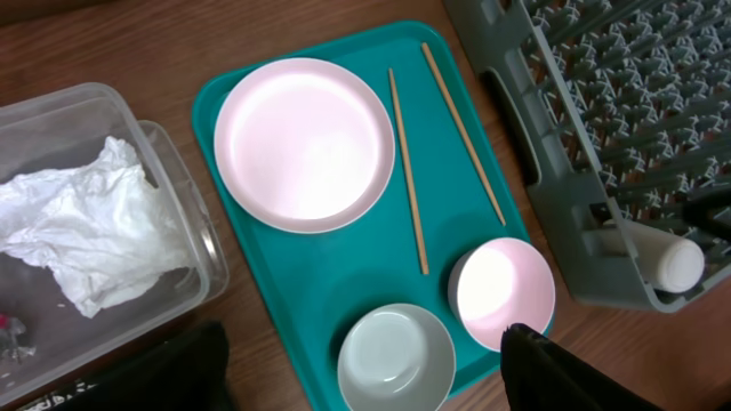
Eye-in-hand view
Query: How far away along the pointing direction is the teal tray at pixel <346, 272> from the gripper fingertips?
[A] 26.0 cm
[B] 36.5 cm
Result: [A]
Query: State the gripper-frame displacement from the fingertips to the white bowl at pixel <396, 364>.
[A] left 3.3 cm; up 25.8 cm; forward 21.4 cm
[B] right 3.3 cm; up 25.8 cm; forward 21.4 cm
[C] left 3.3 cm; down 25.8 cm; forward 21.4 cm
[D] right 3.3 cm; down 25.8 cm; forward 21.4 cm
Result: [D]
Query: Aligning with the light wooden chopstick at pixel <425, 46>. Lateral correction? Vertical correction?
[A] left 7.1 cm; up 5.0 cm
[B] right 7.1 cm; up 5.0 cm
[C] left 7.1 cm; down 5.0 cm
[D] right 7.1 cm; down 5.0 cm
Result: [B]
